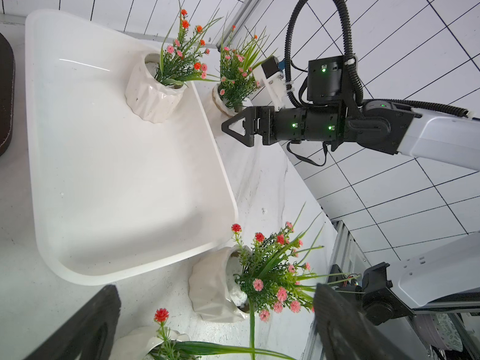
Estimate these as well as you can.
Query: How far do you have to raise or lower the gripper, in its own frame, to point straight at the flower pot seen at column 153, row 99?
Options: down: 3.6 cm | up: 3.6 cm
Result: up: 3.6 cm
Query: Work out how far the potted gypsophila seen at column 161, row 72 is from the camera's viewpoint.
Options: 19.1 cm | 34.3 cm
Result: 34.3 cm
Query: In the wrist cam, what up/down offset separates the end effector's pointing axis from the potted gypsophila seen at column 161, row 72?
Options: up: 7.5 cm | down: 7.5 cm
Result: up: 7.5 cm
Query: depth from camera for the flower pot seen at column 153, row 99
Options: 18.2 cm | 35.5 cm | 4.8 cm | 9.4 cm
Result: 35.5 cm
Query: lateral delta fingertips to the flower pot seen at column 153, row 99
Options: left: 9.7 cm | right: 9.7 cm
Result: left: 9.7 cm
